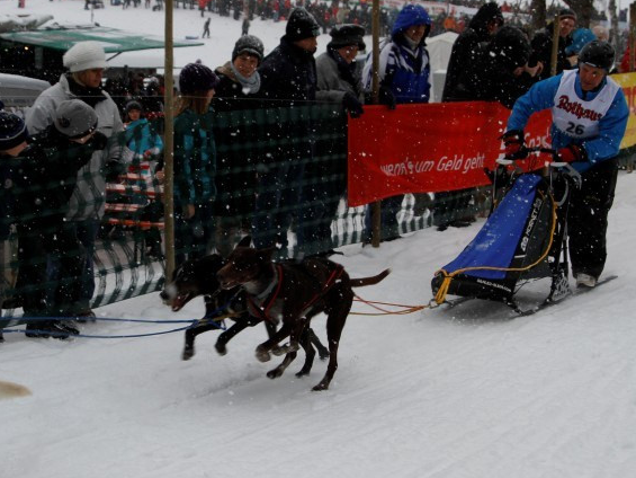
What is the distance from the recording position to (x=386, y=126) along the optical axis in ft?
28.0

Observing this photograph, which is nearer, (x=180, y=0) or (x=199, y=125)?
(x=199, y=125)

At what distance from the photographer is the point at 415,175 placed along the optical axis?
29.7ft

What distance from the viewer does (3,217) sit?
5.63 metres

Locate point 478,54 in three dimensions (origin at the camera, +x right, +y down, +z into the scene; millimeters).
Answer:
(1636, -1885, 9859)

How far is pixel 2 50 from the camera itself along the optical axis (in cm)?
1371

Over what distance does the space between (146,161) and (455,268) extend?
2.38 meters

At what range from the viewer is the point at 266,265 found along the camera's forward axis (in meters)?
5.04

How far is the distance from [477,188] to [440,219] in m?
0.73

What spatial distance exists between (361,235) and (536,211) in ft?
7.11

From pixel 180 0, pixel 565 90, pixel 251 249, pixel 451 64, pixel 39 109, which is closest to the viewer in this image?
pixel 251 249

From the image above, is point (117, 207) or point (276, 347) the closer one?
point (276, 347)

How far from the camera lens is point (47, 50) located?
539 inches

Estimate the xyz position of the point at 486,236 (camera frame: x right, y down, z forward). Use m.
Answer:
(1.24, -0.02, 7.09)

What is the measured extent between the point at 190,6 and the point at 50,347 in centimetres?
3710

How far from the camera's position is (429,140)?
9132 millimetres

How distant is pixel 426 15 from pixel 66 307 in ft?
14.5

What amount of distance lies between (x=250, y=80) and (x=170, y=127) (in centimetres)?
115

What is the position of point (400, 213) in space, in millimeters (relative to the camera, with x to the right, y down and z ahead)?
(812, -251, 9468)

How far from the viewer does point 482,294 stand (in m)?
6.85

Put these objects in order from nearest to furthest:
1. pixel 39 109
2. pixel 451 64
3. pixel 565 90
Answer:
pixel 39 109
pixel 565 90
pixel 451 64

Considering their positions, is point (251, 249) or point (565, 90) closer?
point (251, 249)

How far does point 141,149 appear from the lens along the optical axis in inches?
257
